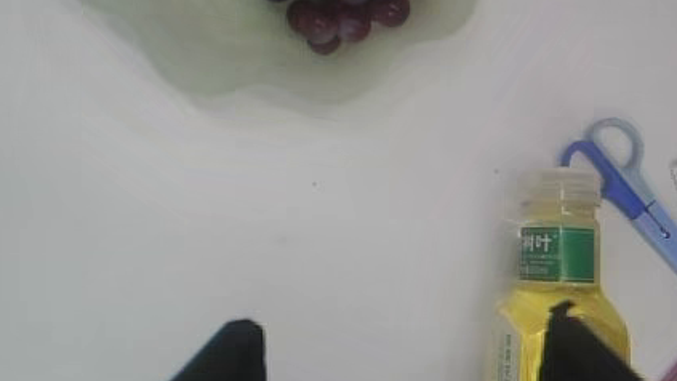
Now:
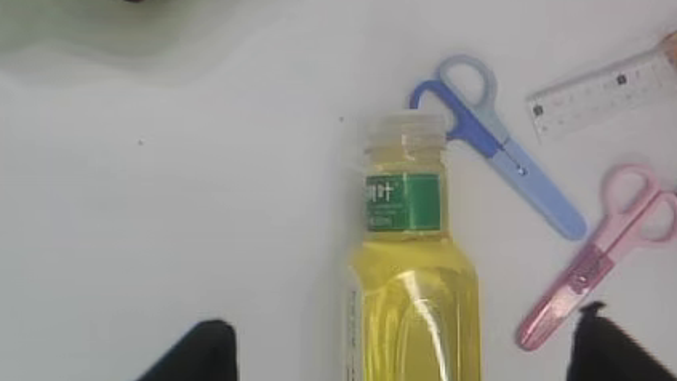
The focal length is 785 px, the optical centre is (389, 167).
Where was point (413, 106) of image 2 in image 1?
[565, 164]
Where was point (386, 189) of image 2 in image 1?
[544, 240]
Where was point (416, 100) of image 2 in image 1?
[568, 158]
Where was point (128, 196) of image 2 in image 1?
[298, 229]
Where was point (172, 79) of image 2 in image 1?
[344, 125]
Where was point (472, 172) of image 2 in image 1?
[618, 231]
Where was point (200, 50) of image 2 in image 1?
[371, 100]
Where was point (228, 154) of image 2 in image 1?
[389, 197]
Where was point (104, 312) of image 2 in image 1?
[270, 336]
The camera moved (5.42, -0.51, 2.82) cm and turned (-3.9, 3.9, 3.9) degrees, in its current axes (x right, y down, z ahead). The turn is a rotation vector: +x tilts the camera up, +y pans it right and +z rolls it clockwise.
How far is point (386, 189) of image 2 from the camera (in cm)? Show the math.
Same point in image 1: (544, 240)
Lens distortion: small
Corrected for the turn = (544, 240) rotated by (3.9, -3.9, -3.9) degrees = (491, 177)
Parallax in x = 491 - 386 = 105 px
Pixels from centre = 491 - 389 = 102 px
Depth = (focal length * move right - pixels from centre * move ahead) / parallax = (785 * 5.42 - 102 * 2.82) / 105 = (4254.7 - 287.64) / 105 = 3967.06 / 105 = 37.8 cm
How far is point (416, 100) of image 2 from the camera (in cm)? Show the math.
Same point in image 1: (568, 158)
Lens distortion: small
Corrected for the turn = (568, 158) rotated by (3.9, -3.9, -3.9) degrees = (510, 95)
Parallax in x = 510 - 416 = 94 px
Pixels from centre = 510 - 389 = 121 px
Depth = (focal length * move right - pixels from centre * move ahead) / parallax = (785 * 5.42 - 121 * 2.82) / 94 = (4254.7 - 341.22) / 94 = 3913.48 / 94 = 41.6 cm
